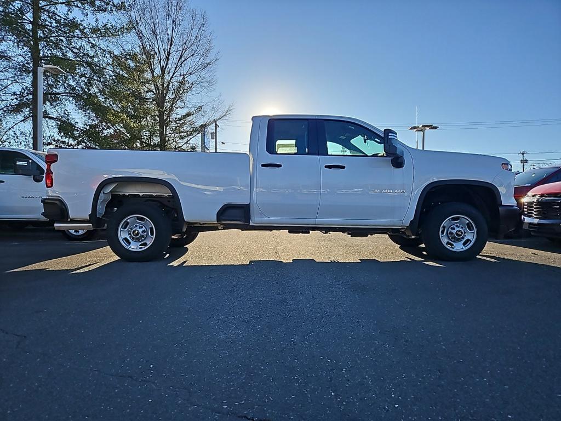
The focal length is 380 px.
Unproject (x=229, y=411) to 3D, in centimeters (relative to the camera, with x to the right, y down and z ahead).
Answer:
(-27, 109, 203)

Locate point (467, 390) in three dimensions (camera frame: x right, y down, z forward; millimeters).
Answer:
(1111, 1065, 2230)

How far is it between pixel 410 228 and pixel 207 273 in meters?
3.06

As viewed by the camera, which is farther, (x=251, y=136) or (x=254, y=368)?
(x=251, y=136)

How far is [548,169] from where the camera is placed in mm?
8906

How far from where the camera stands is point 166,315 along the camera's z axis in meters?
3.43

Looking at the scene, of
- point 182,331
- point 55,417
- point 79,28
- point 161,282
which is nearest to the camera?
point 55,417

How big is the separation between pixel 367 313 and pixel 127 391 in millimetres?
2136

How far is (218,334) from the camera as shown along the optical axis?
3.01 meters

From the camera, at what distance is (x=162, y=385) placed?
2.28m

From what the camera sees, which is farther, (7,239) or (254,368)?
(7,239)

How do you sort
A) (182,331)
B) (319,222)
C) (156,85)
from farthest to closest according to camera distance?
(156,85) > (319,222) > (182,331)

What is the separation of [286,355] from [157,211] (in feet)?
11.6

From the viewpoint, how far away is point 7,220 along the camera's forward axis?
818 cm

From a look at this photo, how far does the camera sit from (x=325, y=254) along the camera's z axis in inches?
255

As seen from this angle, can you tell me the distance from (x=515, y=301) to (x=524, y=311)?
1.02 feet

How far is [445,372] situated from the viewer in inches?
95.7

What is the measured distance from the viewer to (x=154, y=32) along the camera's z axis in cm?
1928

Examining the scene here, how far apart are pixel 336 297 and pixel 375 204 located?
2032 millimetres

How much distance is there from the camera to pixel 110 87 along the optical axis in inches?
578

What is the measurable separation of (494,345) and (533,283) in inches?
87.9

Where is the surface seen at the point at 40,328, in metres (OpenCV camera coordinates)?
(-1.99, 0.98, 3.11)

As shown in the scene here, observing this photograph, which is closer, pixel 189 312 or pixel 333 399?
pixel 333 399
